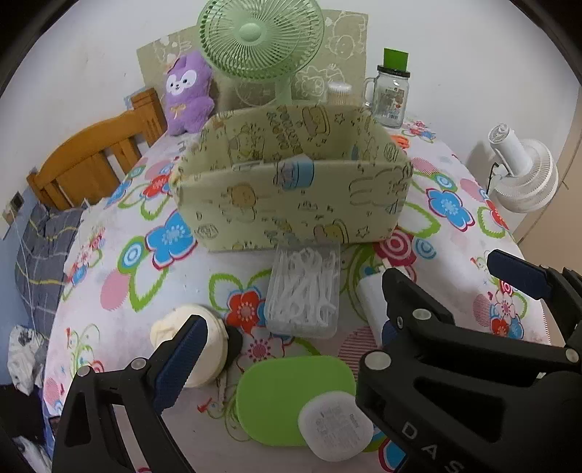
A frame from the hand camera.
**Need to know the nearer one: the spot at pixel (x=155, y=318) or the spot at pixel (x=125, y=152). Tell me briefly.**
The spot at pixel (x=155, y=318) is nearer the lens.

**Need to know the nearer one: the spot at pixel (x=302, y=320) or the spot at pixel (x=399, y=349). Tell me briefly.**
The spot at pixel (x=399, y=349) is nearer the lens.

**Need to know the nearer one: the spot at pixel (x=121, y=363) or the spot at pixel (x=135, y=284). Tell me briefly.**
The spot at pixel (x=121, y=363) is nearer the lens.

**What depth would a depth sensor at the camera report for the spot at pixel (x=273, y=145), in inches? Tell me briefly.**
Close to 10.6 inches.

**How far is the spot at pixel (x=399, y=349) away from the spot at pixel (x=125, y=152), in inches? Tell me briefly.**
That's roughly 32.6 inches.

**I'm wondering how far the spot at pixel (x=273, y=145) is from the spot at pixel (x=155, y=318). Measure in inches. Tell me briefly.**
Around 9.8 inches.

